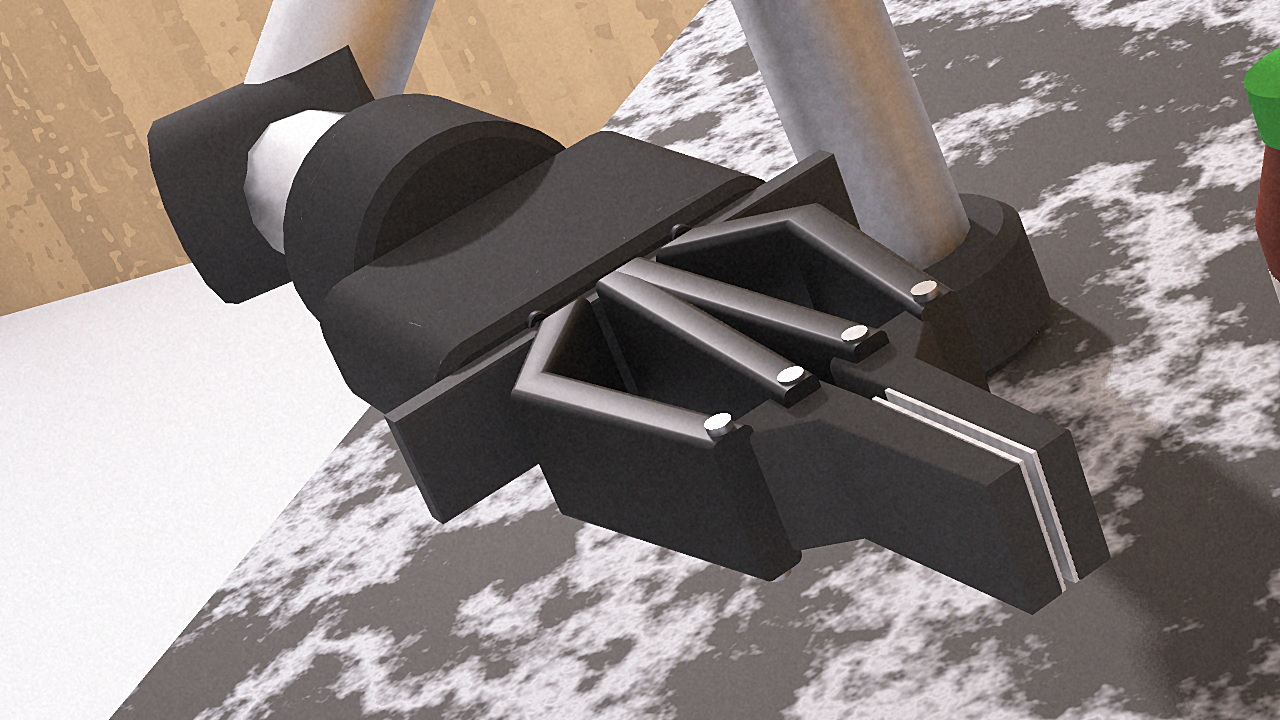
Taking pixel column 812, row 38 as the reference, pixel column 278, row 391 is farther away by 2369 millimeters.
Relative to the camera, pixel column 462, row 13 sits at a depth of 3253 millimeters.
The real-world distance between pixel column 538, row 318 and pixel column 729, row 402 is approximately 53 millimeters.
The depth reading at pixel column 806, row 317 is 392 millimeters.
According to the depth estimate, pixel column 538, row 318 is 436 millimeters from the camera.
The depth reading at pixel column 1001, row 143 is 806 millimeters.
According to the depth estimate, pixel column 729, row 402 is 399 millimeters from the camera.
